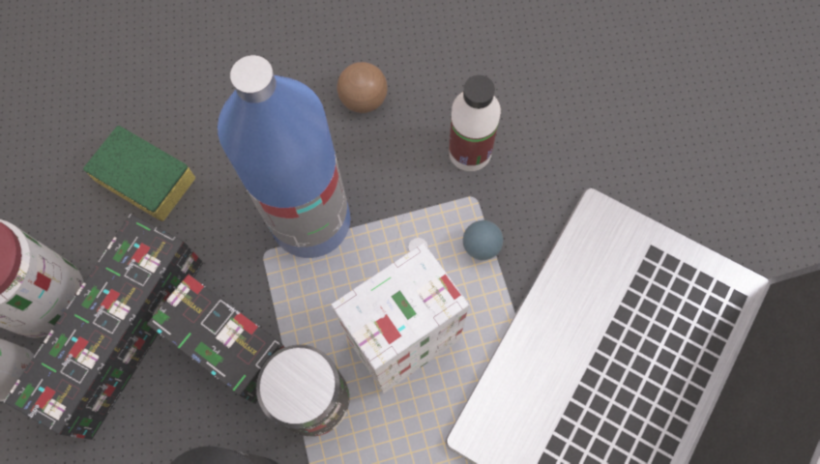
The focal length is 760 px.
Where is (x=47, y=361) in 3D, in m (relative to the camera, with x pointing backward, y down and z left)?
(-0.719, 0.122, 0.342)

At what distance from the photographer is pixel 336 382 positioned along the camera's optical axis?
67.6cm

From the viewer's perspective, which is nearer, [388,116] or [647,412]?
[647,412]

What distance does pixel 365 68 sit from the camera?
0.841 metres

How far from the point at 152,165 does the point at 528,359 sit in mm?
451

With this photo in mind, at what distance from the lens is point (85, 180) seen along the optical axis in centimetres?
86.1

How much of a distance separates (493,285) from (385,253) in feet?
0.399

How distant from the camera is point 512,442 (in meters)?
0.750

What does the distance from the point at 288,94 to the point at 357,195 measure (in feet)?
0.920

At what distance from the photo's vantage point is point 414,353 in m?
0.681

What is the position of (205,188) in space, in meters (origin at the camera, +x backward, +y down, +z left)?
(-0.856, -0.049, 0.230)

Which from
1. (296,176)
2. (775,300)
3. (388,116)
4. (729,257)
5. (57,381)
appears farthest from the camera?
(388,116)

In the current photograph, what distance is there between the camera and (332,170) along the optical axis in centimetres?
68.0

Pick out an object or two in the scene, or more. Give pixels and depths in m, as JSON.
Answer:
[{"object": "sponge", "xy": [139, 173], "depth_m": 0.824}, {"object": "box", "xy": [216, 336], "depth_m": 0.725}]

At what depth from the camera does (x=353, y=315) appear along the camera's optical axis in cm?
64.1

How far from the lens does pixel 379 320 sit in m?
0.640

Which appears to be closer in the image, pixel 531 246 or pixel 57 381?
pixel 57 381

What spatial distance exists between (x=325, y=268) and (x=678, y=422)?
0.393 m
